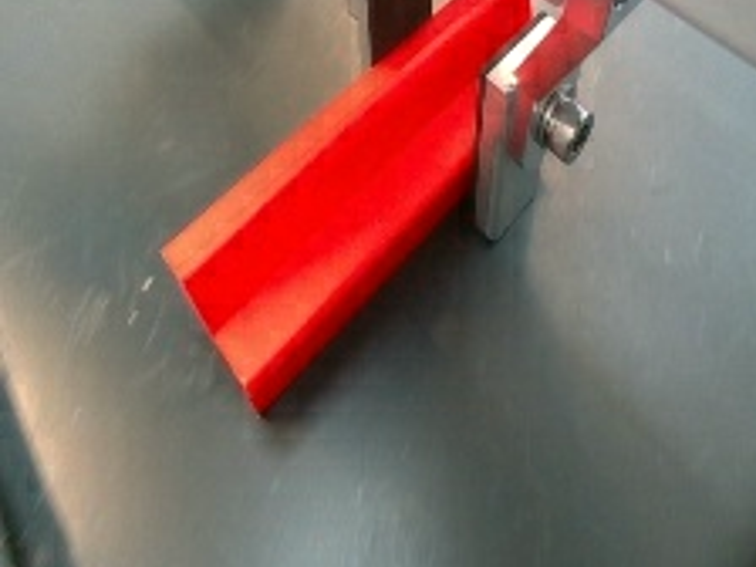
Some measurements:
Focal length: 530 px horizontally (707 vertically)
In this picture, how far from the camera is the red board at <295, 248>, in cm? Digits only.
12.8
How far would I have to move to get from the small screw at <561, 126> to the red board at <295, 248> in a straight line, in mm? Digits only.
67
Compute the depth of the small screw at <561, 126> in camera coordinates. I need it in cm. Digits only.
12.2
